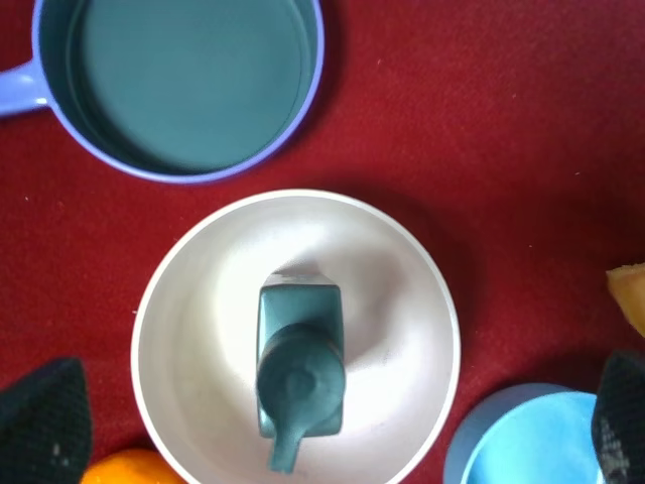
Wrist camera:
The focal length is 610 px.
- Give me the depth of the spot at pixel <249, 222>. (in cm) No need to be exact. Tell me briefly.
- The spot at pixel <249, 222> sits about 32 cm away.
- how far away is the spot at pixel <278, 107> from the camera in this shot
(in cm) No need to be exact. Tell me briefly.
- About 36 cm from the camera.
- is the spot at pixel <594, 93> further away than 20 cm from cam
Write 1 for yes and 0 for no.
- 1
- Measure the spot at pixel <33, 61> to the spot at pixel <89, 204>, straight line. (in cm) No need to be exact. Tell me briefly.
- Around 8 cm.
